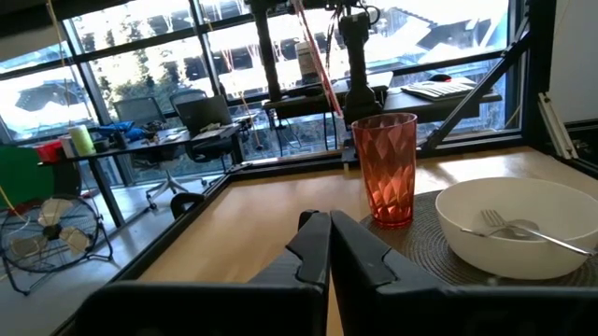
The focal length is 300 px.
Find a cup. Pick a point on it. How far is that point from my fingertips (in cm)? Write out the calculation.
Where the fingertips would meet: at (329, 223), depth: about 11.0 cm
Cup: at (385, 132), depth: about 40.6 cm
Ahead = object depth - fingertip depth = 40.6 - 11.0 = 29.6 cm
Right of the fingertips: about 10.2 cm
Down from the fingertips: about -7.1 cm
Total distance = sqrt(ahead^2 + right^2 + down^2) = sqrt(29.6^2 + 10.2^2 + (-7.1)^2) = 32.1 cm
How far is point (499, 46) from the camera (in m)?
3.027
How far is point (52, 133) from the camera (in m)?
3.764
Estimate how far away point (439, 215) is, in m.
0.357
